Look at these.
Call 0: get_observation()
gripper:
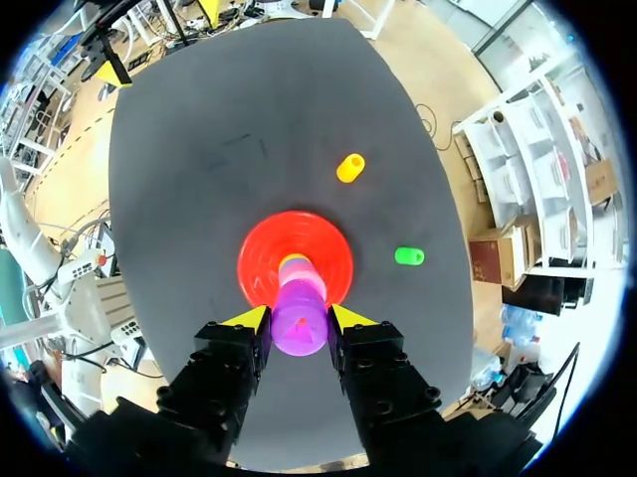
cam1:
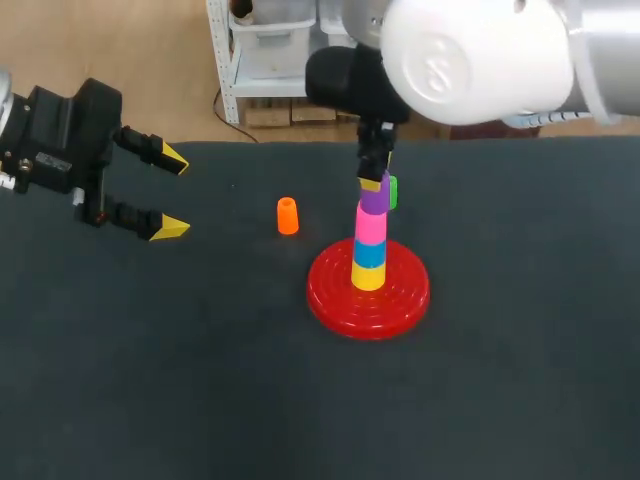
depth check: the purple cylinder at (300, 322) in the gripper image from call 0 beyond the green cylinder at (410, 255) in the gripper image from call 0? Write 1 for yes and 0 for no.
0

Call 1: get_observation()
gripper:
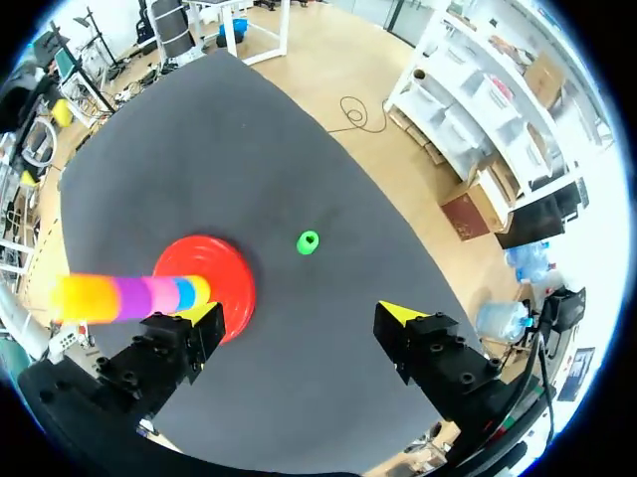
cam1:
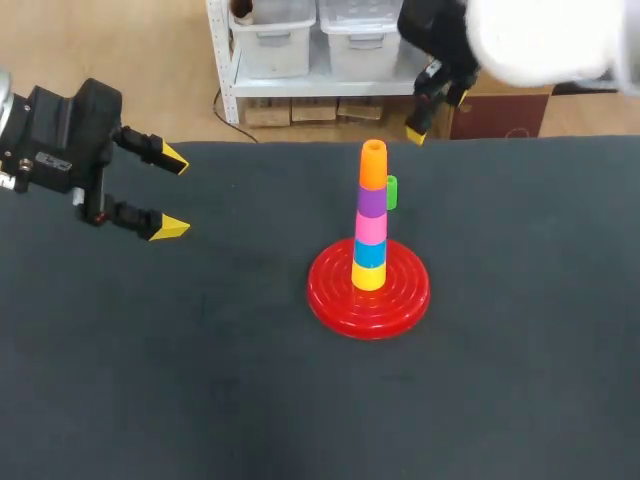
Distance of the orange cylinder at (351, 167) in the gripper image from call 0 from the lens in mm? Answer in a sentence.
That's 282 mm.

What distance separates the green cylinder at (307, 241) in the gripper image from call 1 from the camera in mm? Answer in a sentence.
It's about 272 mm away.

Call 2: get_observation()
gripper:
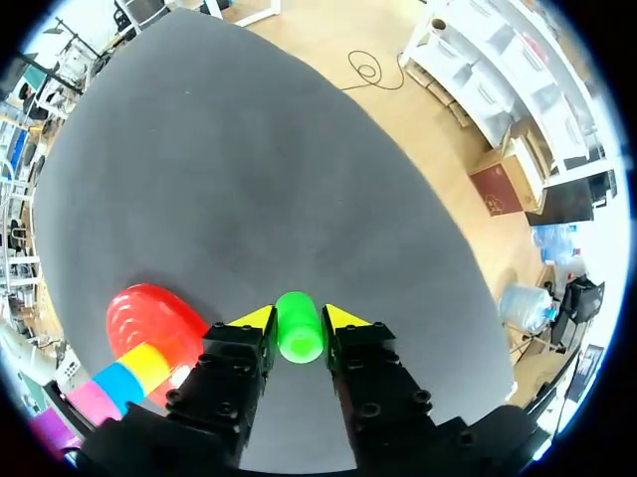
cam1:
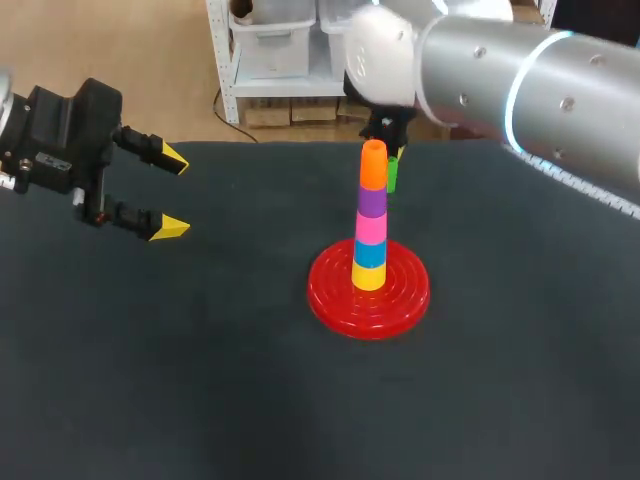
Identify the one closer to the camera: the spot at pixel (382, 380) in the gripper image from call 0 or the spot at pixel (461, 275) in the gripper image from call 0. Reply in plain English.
Going with the spot at pixel (382, 380) in the gripper image from call 0.

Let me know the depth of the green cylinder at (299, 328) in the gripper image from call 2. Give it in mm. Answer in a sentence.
The depth is 96 mm.

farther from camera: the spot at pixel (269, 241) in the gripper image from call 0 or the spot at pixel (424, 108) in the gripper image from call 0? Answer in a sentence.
That would be the spot at pixel (424, 108) in the gripper image from call 0.

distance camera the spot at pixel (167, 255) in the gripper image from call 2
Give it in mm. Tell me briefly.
177 mm from the camera.

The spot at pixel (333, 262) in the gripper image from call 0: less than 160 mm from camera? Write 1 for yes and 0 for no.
0

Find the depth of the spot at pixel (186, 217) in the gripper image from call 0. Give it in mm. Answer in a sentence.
The depth is 303 mm.

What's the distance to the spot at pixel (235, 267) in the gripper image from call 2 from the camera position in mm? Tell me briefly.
177 mm from the camera.

